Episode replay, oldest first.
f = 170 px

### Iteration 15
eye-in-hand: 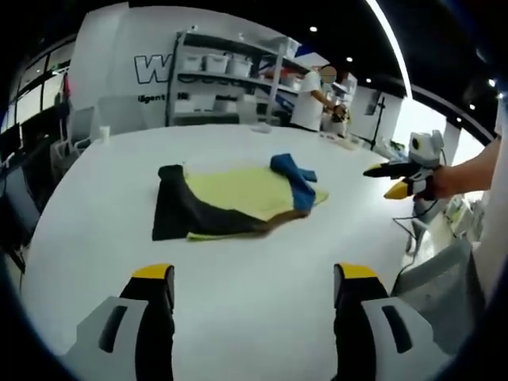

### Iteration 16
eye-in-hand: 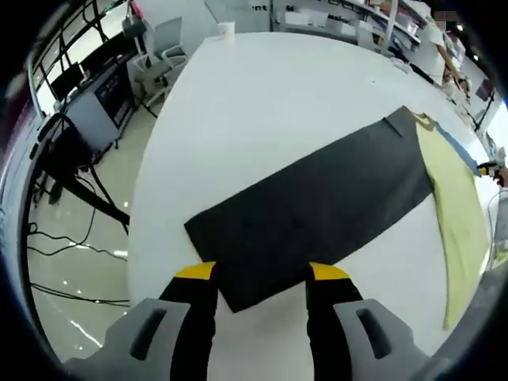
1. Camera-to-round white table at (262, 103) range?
Approx. 22.3 cm.
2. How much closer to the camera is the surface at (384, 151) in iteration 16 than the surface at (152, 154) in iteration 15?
32.2 cm.
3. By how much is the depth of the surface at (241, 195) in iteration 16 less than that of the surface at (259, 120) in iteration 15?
233.3 cm.
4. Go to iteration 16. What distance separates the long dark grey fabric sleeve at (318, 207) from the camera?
Approx. 14.9 cm.
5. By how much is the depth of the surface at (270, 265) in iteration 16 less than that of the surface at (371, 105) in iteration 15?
146.6 cm.
